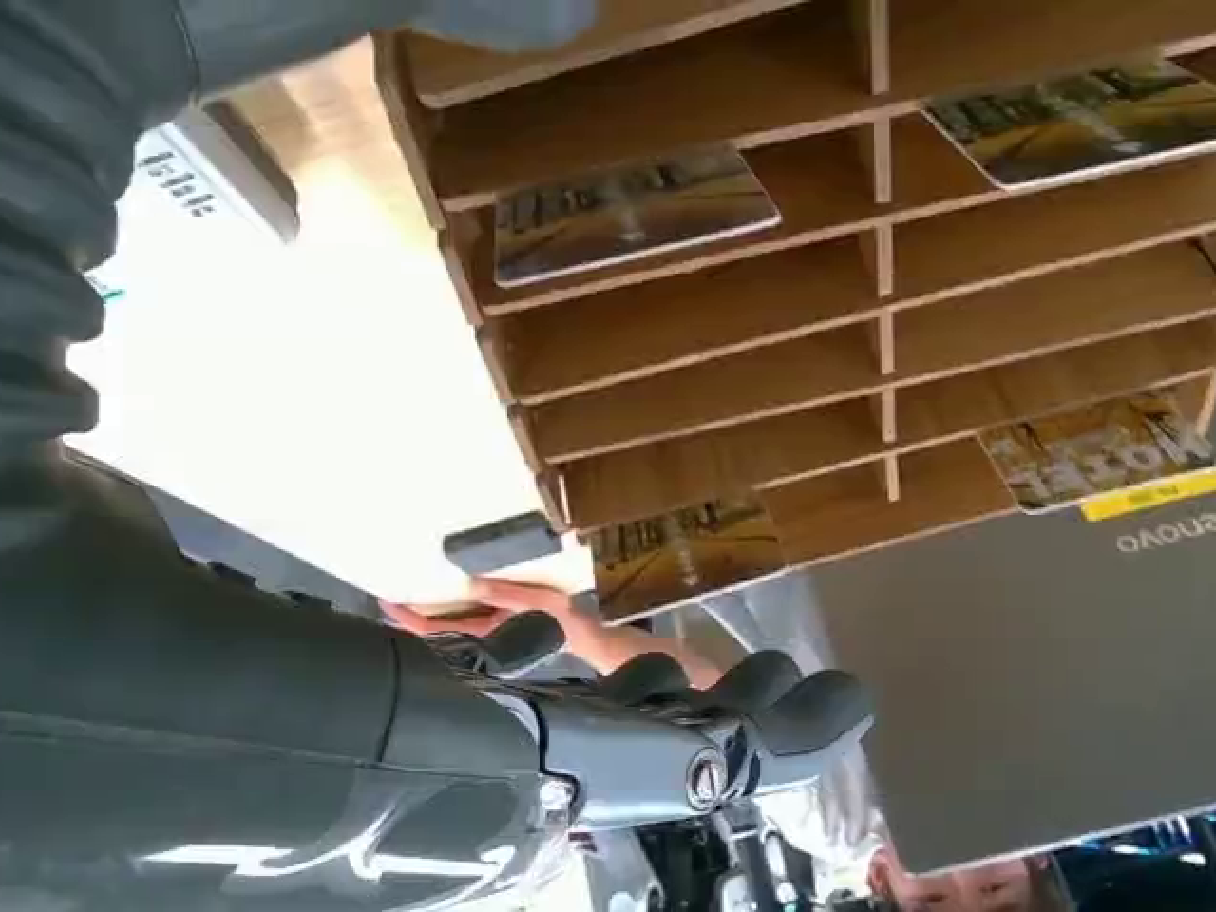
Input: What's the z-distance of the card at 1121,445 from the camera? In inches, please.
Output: 8.9in
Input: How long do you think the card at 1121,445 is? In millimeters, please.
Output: 53mm
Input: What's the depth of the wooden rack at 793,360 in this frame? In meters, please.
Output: 0.229m
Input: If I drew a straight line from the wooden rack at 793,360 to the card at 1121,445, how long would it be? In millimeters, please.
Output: 94mm
